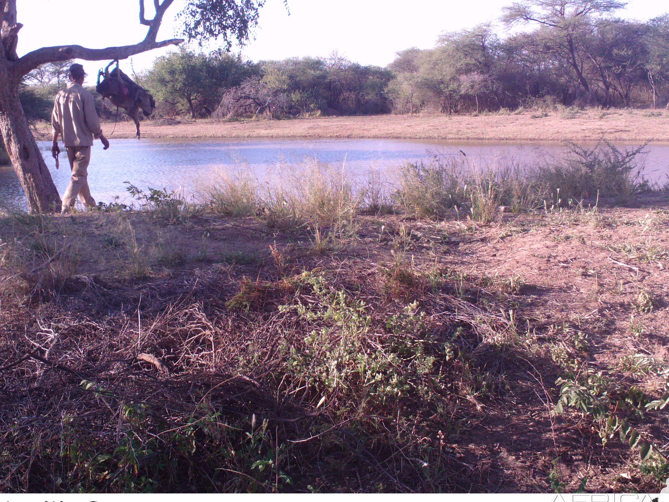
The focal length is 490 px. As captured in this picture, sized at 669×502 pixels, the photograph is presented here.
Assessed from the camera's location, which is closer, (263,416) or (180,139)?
(263,416)

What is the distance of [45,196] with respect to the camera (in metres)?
7.47

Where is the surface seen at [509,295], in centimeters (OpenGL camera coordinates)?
(122, -31, -342)

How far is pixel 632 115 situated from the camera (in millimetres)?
22526

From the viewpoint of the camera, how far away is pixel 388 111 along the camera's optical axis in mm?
34112

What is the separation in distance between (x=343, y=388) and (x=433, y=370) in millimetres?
533

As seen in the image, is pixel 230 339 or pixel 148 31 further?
pixel 148 31

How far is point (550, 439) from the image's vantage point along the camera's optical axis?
2.53 m

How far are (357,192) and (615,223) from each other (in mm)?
3037

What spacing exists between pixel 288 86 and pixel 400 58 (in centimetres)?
1340

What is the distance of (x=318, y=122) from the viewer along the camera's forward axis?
2747 cm

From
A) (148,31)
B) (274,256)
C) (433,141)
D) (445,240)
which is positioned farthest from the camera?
(433,141)

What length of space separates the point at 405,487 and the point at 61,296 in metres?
2.54

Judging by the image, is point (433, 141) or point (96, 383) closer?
point (96, 383)

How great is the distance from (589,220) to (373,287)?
115 inches

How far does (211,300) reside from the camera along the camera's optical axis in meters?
3.31

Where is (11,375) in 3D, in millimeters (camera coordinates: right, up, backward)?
(-1786, -688, -2639)

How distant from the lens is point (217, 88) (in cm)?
3246

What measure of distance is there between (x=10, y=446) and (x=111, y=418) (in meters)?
0.47

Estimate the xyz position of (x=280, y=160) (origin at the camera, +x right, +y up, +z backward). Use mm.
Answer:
(-863, 1461, -7793)

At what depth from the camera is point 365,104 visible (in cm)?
3528

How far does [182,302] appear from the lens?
130 inches

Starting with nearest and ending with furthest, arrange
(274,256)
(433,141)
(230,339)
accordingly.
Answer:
(230,339)
(274,256)
(433,141)
